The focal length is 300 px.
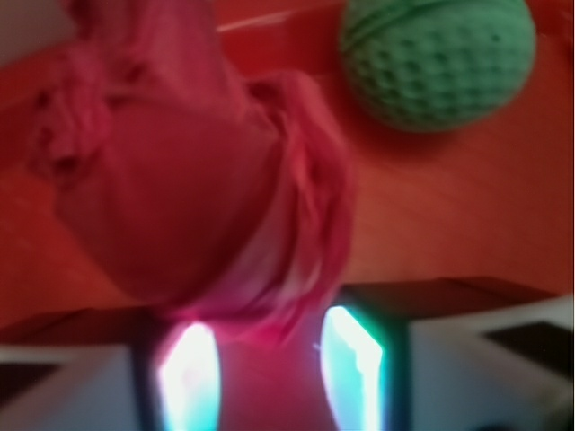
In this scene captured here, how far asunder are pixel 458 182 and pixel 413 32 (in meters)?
0.04

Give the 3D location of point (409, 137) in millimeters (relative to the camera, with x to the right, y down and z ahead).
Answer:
(37, -22, 78)

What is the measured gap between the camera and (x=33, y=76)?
0.223 feet

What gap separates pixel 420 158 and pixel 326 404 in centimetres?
6.5

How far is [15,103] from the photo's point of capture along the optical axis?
6.8 centimetres

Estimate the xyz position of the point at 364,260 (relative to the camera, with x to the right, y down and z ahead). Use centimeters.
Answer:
(2.2, 1.0, 7.1)

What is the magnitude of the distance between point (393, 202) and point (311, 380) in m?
0.05

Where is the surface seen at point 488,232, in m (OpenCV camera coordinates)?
(0.056, 0.003, 0.075)

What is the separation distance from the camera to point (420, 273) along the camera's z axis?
0.07 m

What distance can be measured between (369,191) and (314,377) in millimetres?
46

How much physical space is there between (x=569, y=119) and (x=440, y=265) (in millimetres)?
71

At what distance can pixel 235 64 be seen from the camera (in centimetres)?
7.5

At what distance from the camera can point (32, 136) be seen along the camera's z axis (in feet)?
0.23

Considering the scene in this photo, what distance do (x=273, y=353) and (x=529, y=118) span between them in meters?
0.10

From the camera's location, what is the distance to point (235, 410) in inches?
2.55

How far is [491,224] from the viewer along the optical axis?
0.07m

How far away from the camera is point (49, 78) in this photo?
0.07 m

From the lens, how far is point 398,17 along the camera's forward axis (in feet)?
0.16
